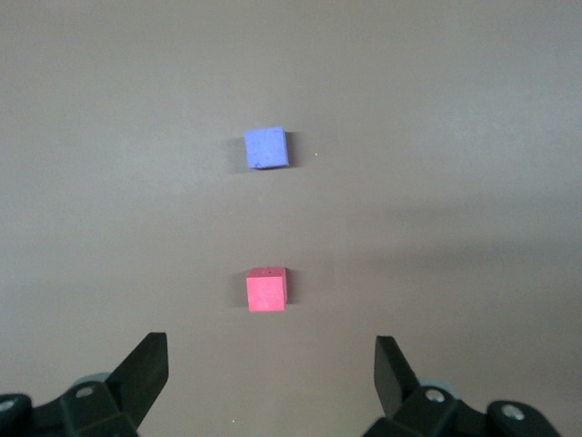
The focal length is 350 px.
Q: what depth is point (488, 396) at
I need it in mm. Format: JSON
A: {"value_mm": 650}
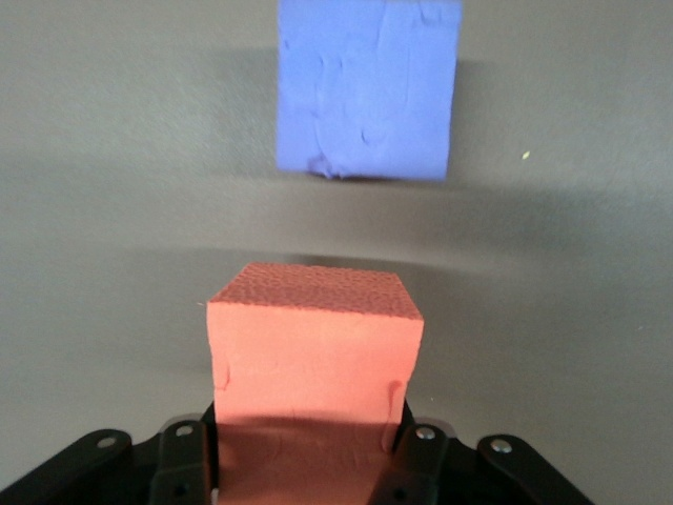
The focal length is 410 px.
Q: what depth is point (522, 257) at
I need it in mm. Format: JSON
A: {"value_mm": 209}
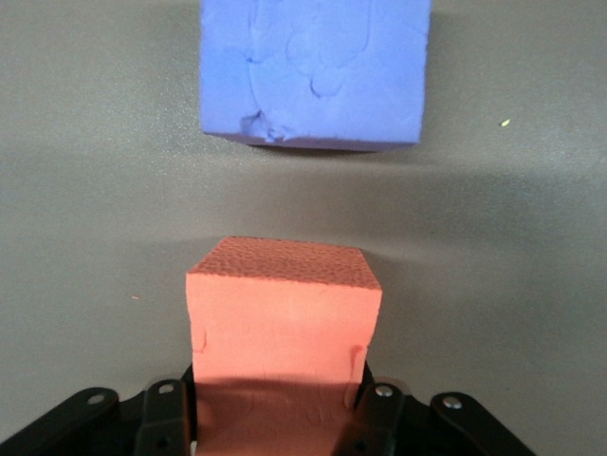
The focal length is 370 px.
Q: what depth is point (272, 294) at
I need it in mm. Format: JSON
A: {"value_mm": 112}
